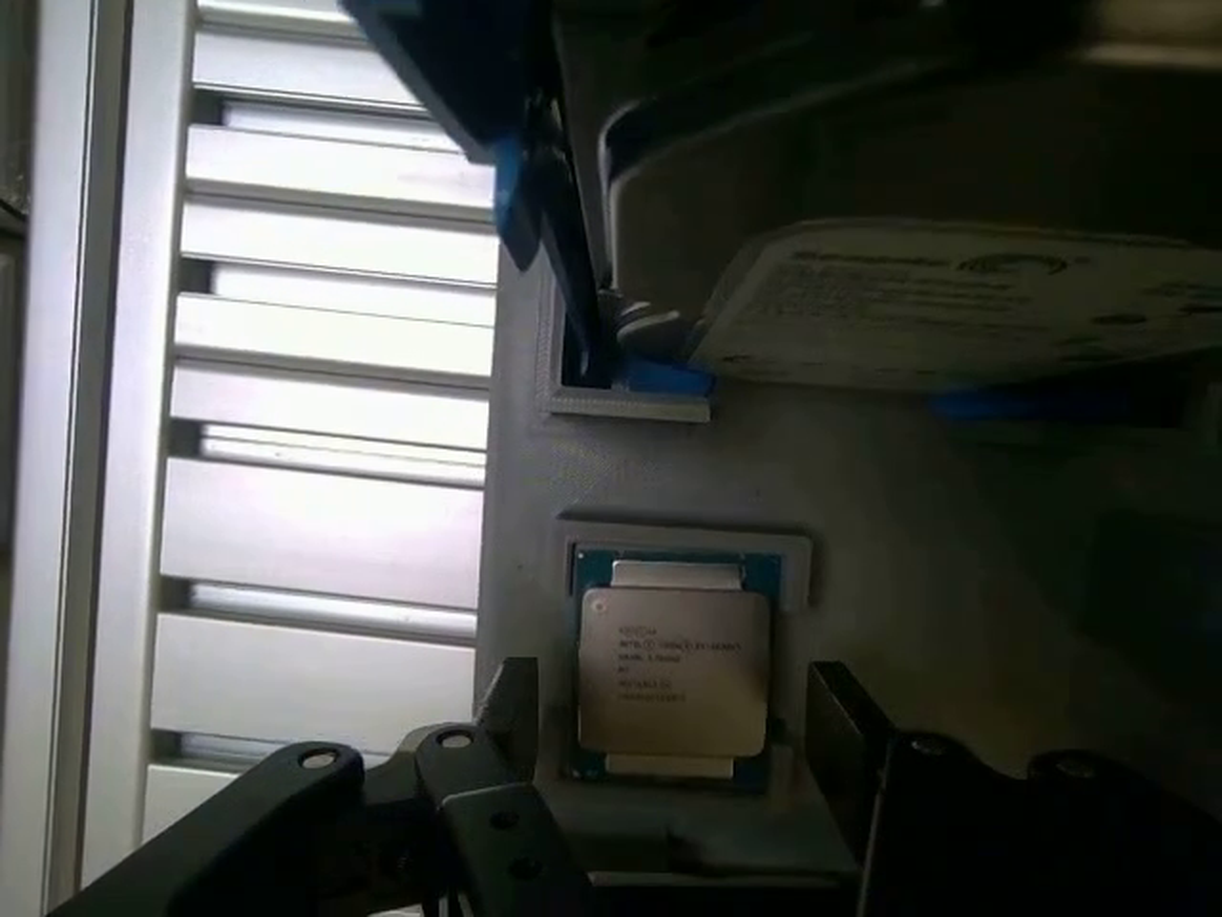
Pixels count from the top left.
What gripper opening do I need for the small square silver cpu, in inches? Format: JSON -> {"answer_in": 1.6}
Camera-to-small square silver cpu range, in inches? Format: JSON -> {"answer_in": 6.5}
